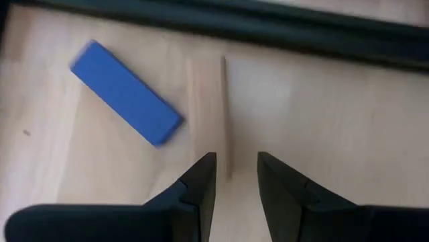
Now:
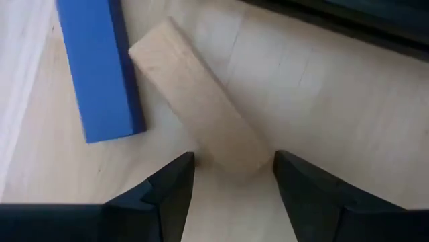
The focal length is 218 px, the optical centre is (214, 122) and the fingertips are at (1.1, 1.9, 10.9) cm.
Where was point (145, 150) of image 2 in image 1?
[166, 160]
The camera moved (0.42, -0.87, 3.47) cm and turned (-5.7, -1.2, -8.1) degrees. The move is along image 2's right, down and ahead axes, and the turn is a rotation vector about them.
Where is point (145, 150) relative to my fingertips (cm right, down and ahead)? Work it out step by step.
In image 1: (166, 160)
Lens distortion: small
Without the rotation = (166, 160) rotated by (5.7, 1.2, 8.1) degrees = (168, 131)
Disparity in x = 168 - 145 = 23 px
Pixels from centre = 168 - 214 = -46 px
Depth = (focal length * move right - pixels from centre * move ahead) / disparity = (218 * 0.42 - (-46) * 3.47) / 23 = (91.56 - (-159.62)) / 23 = 251.18 / 23 = 10.9 cm
Right of the camera = (x - centre x) * depth / focal length = (145 - 214) * 10.9 / 218 = -3.5 cm
Down from the camera = (y - centre y) * depth / focal length = (150 - 122) * 10.9 / 218 = 1.4 cm
From the fingertips = (right, down, depth) - fingertips = (-3.5, 1.4, 10.9) - (1.1, 1.9, 10.9) = (-4.6, -0.5, 0.0) cm
Between the fingers? maybe
